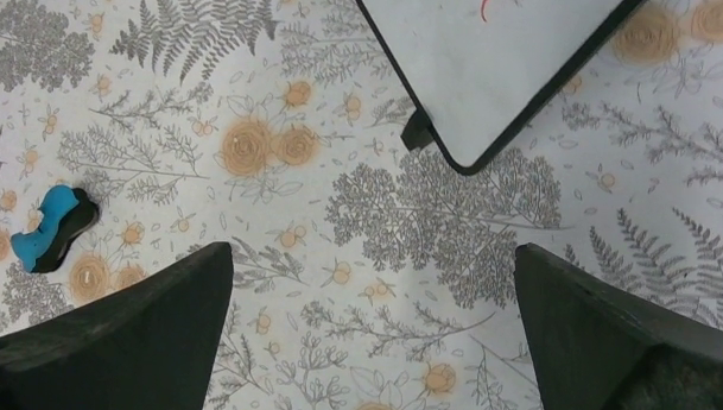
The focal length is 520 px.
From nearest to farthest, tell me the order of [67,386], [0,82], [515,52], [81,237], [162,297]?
1. [67,386]
2. [162,297]
3. [515,52]
4. [81,237]
5. [0,82]

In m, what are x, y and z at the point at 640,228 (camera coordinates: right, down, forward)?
(0.164, 0.014, 0.296)

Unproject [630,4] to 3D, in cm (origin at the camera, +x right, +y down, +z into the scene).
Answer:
(9.4, -7.0, 17.4)

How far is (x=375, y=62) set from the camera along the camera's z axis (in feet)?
1.177

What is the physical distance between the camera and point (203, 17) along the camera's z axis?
1.340ft

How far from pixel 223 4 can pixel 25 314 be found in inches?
11.89

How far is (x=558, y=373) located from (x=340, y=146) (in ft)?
0.873

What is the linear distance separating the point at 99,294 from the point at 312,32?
0.862ft

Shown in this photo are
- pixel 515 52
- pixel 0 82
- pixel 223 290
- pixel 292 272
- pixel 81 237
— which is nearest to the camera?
pixel 223 290

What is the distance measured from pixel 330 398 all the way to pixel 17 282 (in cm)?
29.2

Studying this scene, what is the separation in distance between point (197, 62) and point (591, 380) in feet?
1.258

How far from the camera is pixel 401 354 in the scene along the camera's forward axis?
332 millimetres

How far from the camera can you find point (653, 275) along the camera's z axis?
0.292m

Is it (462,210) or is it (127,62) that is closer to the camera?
(462,210)

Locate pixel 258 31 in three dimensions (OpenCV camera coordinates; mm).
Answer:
(-78, -132, 391)

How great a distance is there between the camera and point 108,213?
0.417m

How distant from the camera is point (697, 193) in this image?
289mm

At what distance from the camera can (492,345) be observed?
0.315 m

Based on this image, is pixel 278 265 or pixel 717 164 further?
pixel 278 265

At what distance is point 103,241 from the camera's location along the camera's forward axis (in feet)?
1.362

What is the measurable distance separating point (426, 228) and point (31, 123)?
14.28 inches

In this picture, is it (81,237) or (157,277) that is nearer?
(157,277)

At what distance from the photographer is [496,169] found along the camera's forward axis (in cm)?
32.6
